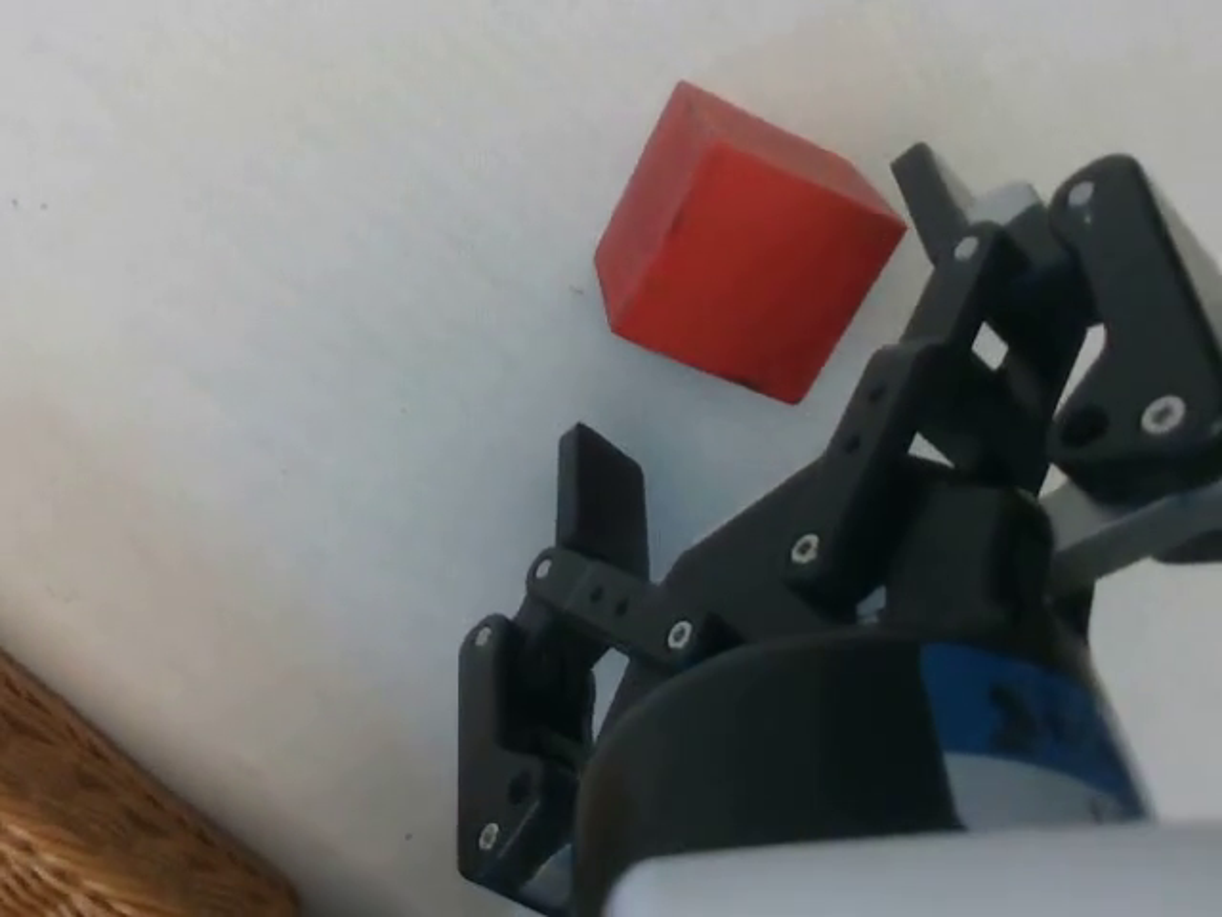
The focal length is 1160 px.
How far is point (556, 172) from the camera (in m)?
0.288
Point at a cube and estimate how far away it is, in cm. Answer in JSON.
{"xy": [743, 247], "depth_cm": 24.9}
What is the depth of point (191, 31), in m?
0.263
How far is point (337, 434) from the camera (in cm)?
32.0
